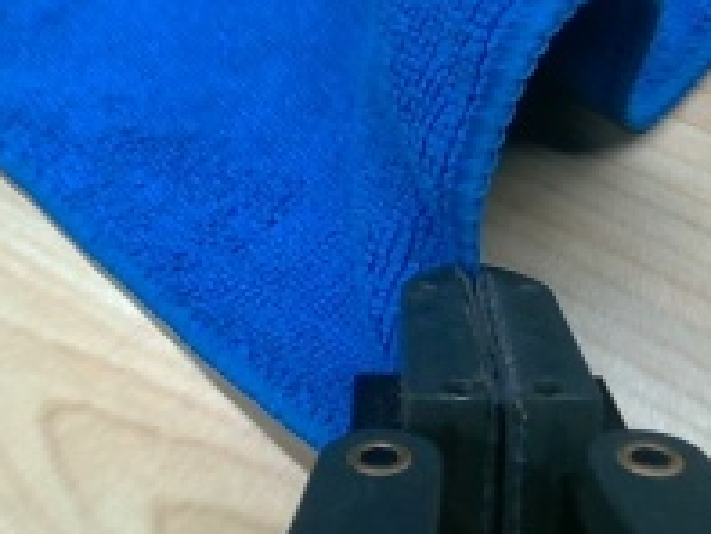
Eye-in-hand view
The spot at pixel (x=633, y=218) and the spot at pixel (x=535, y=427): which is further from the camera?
The spot at pixel (x=633, y=218).
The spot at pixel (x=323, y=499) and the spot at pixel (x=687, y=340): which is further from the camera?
The spot at pixel (x=687, y=340).
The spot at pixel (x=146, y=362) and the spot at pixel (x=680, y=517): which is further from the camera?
The spot at pixel (x=146, y=362).
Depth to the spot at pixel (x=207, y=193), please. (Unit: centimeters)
14.4 cm.
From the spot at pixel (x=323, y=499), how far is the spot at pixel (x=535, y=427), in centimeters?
2.3 cm.
